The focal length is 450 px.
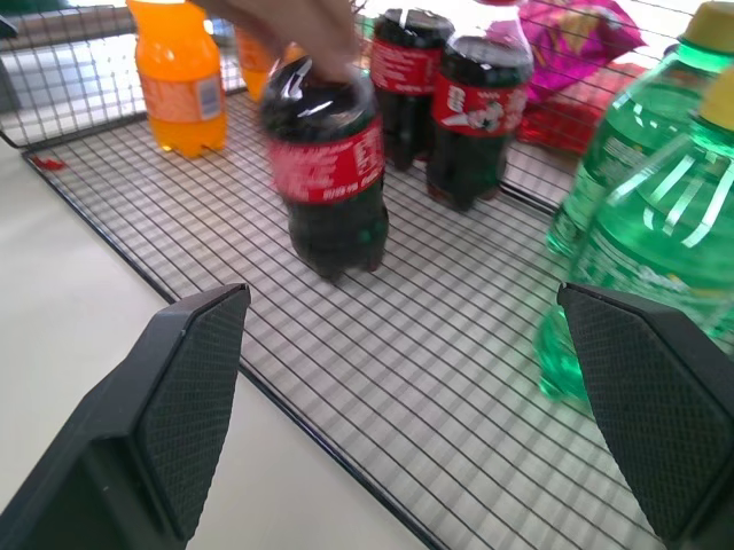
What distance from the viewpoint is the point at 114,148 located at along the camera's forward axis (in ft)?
1.308

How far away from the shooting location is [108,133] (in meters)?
0.414

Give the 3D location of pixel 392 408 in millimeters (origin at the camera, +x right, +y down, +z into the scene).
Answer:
(17, 71, 239)

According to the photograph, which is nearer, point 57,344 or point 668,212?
point 668,212

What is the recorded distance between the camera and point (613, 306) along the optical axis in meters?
0.084

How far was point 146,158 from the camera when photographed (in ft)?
1.286

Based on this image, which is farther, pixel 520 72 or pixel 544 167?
pixel 544 167

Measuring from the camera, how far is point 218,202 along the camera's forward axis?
0.356 meters

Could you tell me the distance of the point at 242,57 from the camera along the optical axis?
0.437 m

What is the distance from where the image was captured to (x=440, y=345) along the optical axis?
0.272 m

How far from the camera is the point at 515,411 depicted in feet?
0.795

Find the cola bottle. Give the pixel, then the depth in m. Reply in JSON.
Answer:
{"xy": [327, 172], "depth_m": 0.229}

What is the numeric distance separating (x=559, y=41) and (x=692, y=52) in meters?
0.229

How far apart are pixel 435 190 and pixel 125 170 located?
10.17 inches

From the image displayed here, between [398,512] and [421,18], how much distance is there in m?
0.309

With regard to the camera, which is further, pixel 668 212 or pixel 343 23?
pixel 343 23

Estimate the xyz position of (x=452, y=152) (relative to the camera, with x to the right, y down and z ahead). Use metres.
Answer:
(0.065, -0.086, 0.321)

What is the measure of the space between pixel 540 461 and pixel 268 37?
0.796 ft
